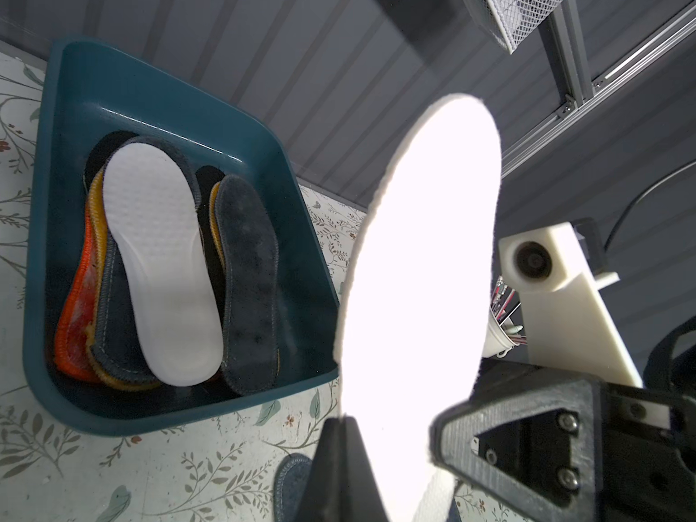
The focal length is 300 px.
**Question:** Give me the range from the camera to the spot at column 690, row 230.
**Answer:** 0.525 metres

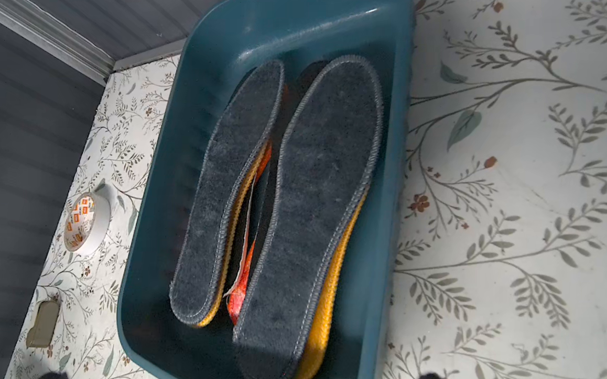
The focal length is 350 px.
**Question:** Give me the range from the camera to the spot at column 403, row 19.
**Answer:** 0.249 metres

